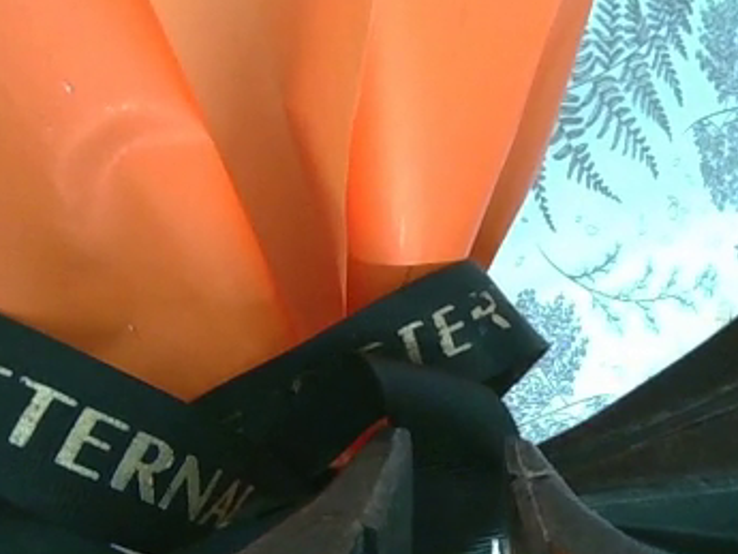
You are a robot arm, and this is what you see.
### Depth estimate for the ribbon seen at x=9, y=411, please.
The photo places the ribbon seen at x=9, y=411 at a depth of 12.4 cm.

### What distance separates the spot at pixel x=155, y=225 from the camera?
The distance between the lens and the spot at pixel x=155, y=225 is 13.4 cm.

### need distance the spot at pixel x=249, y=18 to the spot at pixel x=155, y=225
Measured point to point, the spot at pixel x=249, y=18 and the spot at pixel x=155, y=225 are 3.7 cm apart.

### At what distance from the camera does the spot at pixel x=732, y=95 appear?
In this image, the depth of the spot at pixel x=732, y=95 is roughly 39.0 cm.

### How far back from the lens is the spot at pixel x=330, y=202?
The spot at pixel x=330, y=202 lies at roughly 15.5 cm from the camera.

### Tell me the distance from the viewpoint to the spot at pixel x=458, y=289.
The z-distance from the camera to the spot at pixel x=458, y=289 is 16.0 cm.

